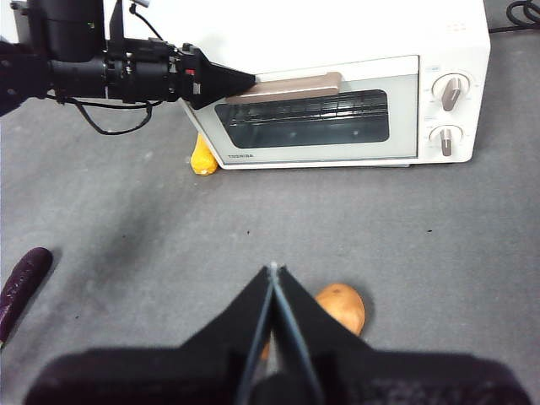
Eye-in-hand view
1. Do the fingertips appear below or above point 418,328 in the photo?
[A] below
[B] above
B
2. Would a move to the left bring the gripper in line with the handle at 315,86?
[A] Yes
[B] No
B
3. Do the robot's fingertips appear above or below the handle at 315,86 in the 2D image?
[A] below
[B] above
A
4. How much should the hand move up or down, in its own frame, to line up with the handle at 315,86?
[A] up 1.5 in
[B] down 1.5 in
A
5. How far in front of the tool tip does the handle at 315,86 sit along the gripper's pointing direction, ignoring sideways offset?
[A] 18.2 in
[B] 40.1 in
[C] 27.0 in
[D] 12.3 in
D
